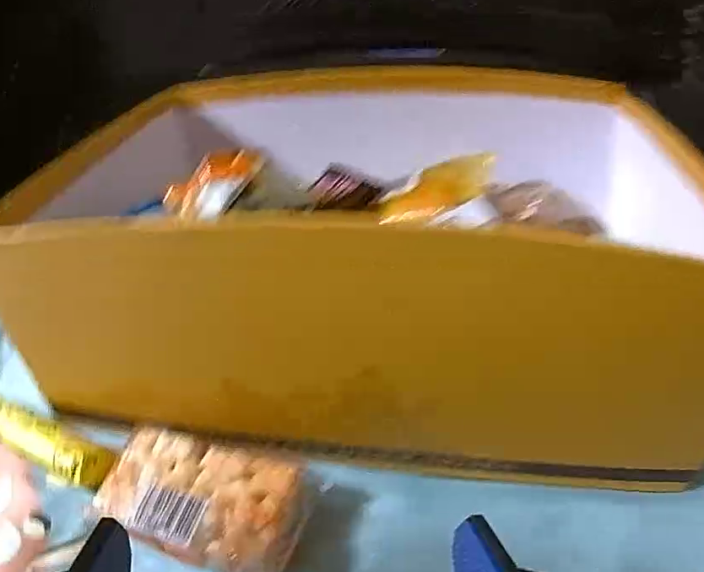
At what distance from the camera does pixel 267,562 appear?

about 16.2 cm

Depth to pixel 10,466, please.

about 22.3 cm

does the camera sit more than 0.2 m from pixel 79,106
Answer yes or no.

yes

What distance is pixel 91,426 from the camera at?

about 23.9 cm

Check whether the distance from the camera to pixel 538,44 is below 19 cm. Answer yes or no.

no

